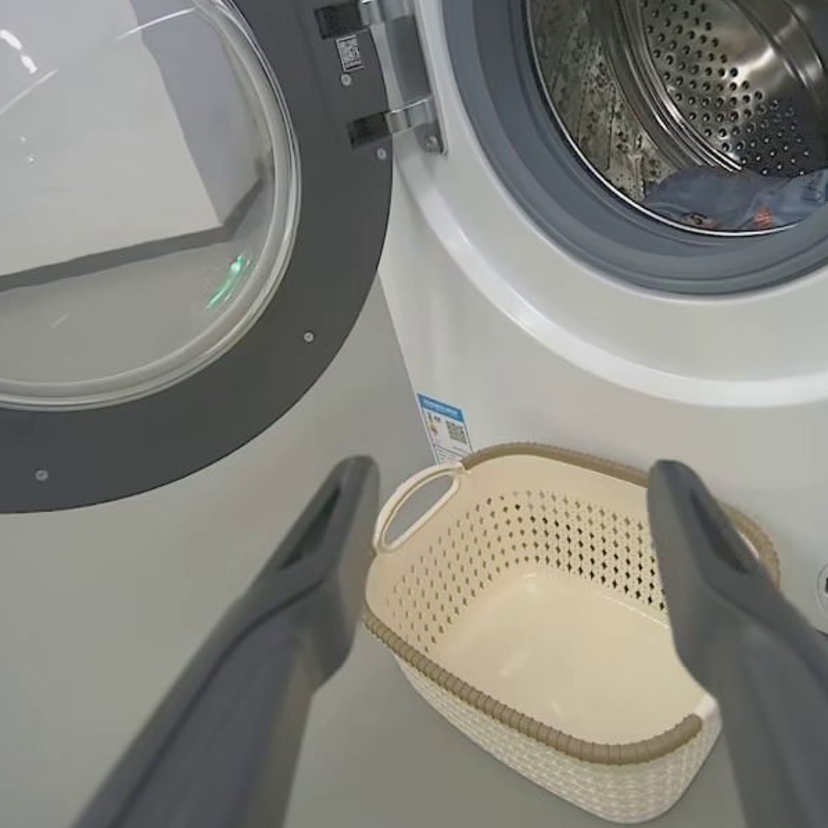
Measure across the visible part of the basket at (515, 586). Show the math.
True size ≈ 26.7 cm
Edge pixels: (474, 454), (585, 809)
Size in pixels = √((585 - 474)² + (809 - 454)²) = 372 px
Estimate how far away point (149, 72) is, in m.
0.369
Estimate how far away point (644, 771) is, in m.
0.344
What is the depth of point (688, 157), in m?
0.665
